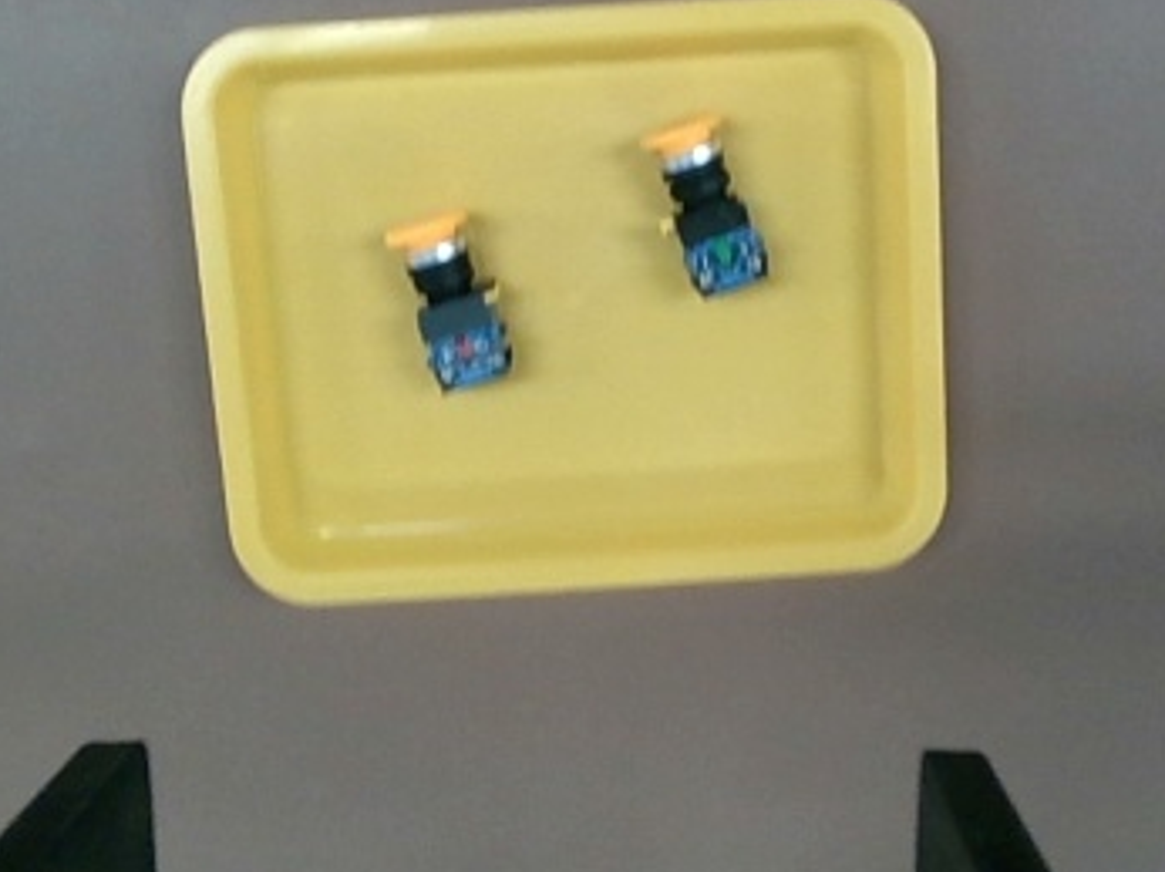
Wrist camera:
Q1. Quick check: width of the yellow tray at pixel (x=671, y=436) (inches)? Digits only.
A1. 13.0

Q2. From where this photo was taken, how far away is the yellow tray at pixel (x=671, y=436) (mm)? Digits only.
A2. 623

